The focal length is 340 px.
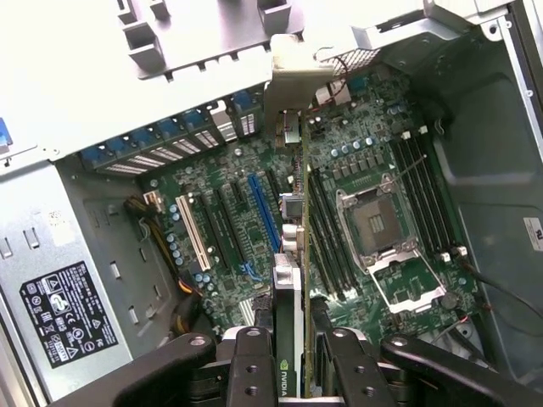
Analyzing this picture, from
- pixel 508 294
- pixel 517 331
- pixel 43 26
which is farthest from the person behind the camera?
pixel 43 26

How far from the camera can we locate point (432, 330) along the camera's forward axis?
1.279 ft

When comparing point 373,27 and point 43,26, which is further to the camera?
point 43,26

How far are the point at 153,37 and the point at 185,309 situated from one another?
29.1 centimetres

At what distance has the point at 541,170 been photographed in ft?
0.820

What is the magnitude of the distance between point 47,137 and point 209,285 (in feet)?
0.721

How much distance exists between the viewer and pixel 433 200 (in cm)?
38.1

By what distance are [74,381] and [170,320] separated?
0.309ft

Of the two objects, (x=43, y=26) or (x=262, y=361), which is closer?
(x=262, y=361)

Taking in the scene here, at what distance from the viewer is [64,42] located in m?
0.382

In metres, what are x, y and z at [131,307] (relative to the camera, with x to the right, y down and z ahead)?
(-0.110, 0.079, 0.264)

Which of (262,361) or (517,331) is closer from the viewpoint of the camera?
(262,361)

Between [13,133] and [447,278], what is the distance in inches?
17.28

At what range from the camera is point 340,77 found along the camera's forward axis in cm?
34.2

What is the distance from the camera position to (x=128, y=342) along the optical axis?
239 mm

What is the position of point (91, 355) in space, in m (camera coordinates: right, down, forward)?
(-0.127, 0.105, 0.234)

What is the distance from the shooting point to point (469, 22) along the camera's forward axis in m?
0.231

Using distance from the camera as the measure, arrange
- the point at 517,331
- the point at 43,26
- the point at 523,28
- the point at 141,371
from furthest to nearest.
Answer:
the point at 43,26, the point at 517,331, the point at 523,28, the point at 141,371

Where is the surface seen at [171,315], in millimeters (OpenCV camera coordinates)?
(-94, 103, 316)

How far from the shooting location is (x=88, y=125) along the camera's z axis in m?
0.223

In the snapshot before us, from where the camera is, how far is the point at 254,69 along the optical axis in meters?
0.224

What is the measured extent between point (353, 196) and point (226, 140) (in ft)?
0.504

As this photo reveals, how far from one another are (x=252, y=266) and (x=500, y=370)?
0.328 metres
